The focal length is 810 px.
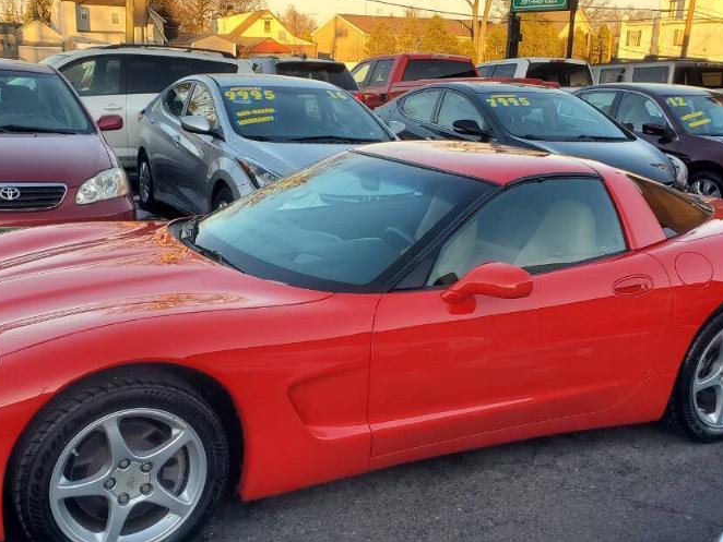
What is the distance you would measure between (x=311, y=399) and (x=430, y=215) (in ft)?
2.93

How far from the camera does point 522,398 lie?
3.12 m

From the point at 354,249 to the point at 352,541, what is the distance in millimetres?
1063

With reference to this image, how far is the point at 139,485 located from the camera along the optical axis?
8.27 feet

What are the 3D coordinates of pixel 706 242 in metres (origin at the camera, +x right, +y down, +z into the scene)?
(1.51, -0.12, 3.64)

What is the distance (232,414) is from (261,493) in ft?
1.01

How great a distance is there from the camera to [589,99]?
10.9m

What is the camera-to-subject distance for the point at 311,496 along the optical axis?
3086 millimetres

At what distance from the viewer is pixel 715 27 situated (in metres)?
61.2

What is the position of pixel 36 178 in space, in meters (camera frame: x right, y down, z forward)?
(-2.10, -0.60, 5.21)

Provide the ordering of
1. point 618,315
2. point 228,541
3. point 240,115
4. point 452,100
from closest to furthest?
point 228,541 → point 618,315 → point 240,115 → point 452,100

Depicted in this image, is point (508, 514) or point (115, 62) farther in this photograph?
point (115, 62)

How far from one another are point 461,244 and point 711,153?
22.5 ft

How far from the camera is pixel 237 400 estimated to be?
2.57 metres

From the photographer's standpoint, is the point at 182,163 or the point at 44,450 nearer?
the point at 44,450

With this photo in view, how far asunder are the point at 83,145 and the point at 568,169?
3.77m

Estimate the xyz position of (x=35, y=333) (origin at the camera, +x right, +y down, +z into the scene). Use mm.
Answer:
(-988, 189, 2427)

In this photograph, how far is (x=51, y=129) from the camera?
6.16m

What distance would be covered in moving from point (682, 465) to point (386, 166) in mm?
1831

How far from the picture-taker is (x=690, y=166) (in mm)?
9177

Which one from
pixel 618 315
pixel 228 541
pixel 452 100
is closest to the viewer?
pixel 228 541

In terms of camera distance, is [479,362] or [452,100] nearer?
[479,362]

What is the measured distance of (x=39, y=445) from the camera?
2.29m
